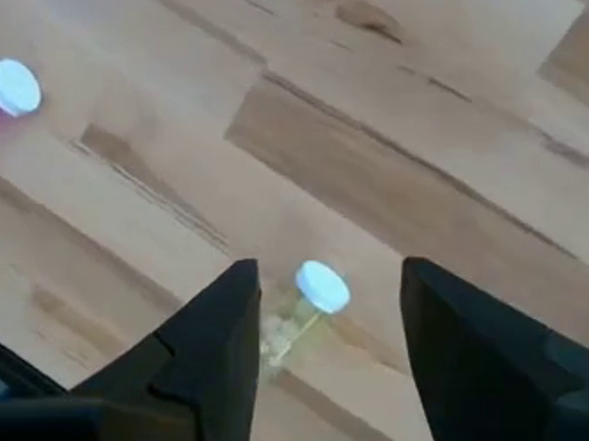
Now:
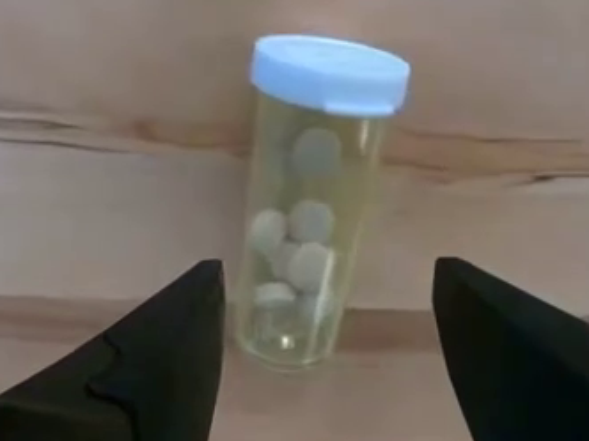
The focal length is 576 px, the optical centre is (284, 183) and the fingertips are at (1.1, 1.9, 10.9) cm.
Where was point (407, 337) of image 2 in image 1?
[300, 393]
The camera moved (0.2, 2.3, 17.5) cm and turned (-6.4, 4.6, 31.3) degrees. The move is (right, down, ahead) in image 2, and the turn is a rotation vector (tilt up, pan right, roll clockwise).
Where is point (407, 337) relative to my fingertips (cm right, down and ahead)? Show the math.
Match in image 1: (300, 393)
Lens distortion: small
With the camera's turn undone = (300, 393) rotated by (6.4, -4.6, -31.3) degrees = (342, 300)
Parallax in x = 342 − 407 = -65 px
Pixels from centre = 342 − 284 = 58 px
Depth = (focal length × move right − pixels from centre × move ahead) ÷ parallax = (576 × 0.2 − 58 × 17.5) ÷ (-65) = (115.2 − 1015) ÷ (-65) = -899.8 ÷ (-65) = 13.8 cm
Right of the camera = (x − centre x) × depth ÷ focal length = (407 − 284) × 13.8 ÷ 576 = 2.9 cm
Down from the camera = (y − centre y) × depth ÷ focal length = (337 − 183) × 13.8 ÷ 576 = 3.7 cm
Offset = (right, down, depth) − fingertips = (2.9, 3.7, 13.8) − (1.1, 1.9, 10.9) = (1.8, 1.8, 2.9) cm
Would the fingertips close on that exact spot? no
